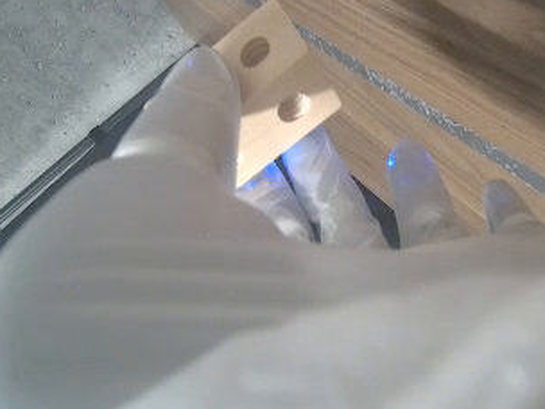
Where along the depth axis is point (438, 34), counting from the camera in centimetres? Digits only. 22.2
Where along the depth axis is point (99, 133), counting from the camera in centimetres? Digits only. 91.0
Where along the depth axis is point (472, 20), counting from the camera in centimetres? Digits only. 19.1
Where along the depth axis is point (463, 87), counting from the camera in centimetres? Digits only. 23.2
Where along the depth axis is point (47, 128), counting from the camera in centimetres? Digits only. 88.4
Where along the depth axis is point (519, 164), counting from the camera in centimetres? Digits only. 23.3
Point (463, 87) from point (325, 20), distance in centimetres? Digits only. 14.2
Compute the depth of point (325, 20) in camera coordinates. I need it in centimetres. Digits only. 33.0
